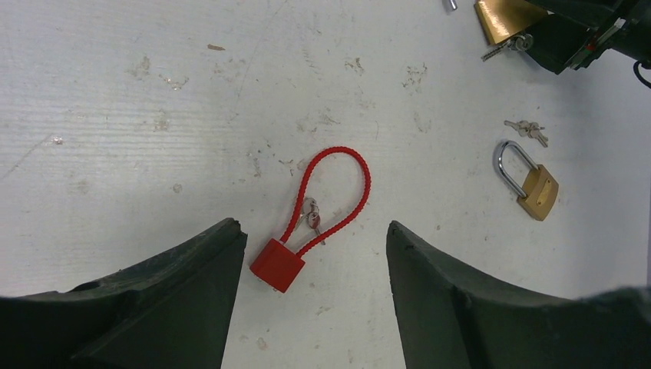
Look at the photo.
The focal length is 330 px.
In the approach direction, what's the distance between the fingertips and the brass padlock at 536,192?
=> About 0.173m.
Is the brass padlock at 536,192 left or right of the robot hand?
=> Right.
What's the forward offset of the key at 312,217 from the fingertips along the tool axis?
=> About 0.083m.
